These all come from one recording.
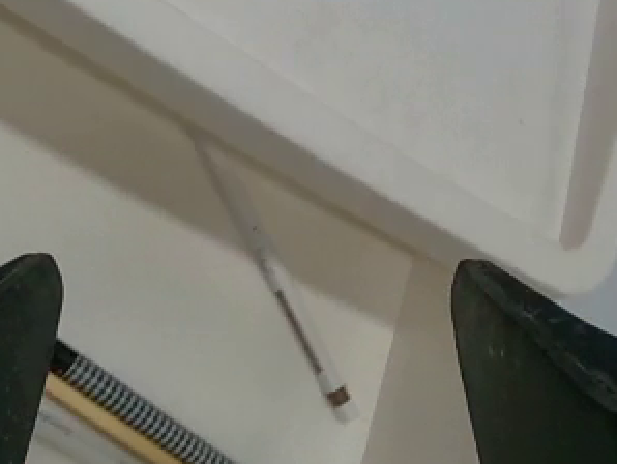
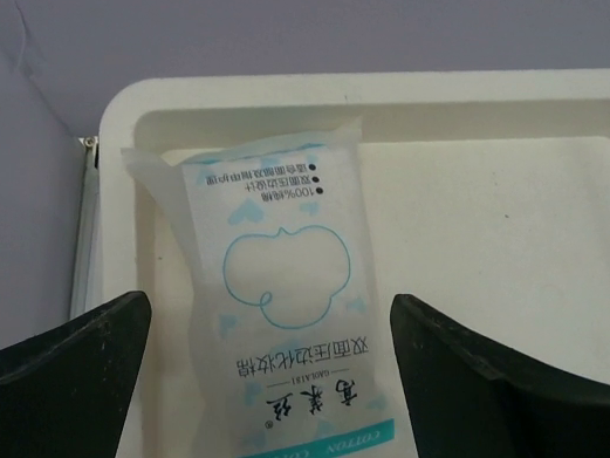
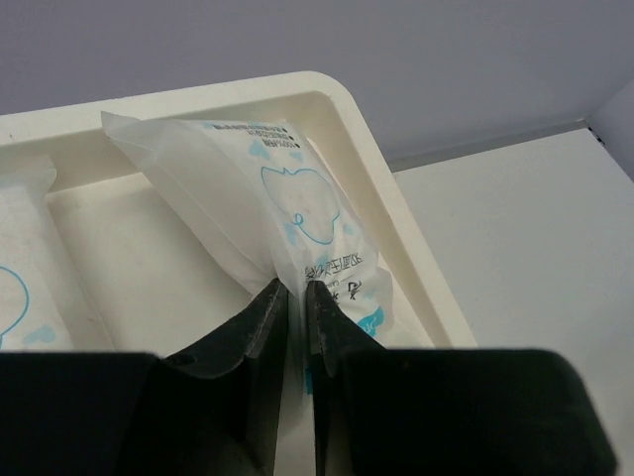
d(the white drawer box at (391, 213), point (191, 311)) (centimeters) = 11
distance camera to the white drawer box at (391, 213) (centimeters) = 21
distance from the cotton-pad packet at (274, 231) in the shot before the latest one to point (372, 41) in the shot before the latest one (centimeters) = 24
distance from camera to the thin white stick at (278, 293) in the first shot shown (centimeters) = 31
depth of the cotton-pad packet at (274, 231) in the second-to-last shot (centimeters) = 17
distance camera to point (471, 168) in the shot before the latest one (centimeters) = 23
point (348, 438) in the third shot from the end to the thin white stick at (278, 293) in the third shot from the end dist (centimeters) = 6
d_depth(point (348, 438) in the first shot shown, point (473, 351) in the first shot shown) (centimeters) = 18
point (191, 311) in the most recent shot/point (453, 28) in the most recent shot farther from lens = point (453, 28) in the most recent shot
